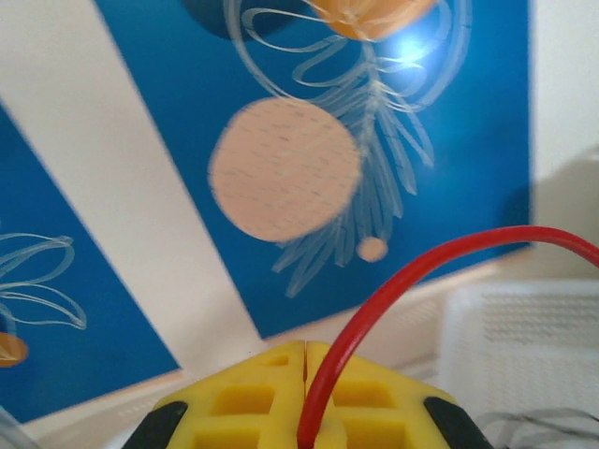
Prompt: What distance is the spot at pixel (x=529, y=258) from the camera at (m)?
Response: 0.534

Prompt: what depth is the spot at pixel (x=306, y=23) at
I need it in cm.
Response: 36.2

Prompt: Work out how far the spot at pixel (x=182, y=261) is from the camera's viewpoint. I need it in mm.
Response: 457

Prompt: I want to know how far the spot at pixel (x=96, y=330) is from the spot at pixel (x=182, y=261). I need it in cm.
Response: 15.8

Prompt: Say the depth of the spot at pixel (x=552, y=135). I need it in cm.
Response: 45.3

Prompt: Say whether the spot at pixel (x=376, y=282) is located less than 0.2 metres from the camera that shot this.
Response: no

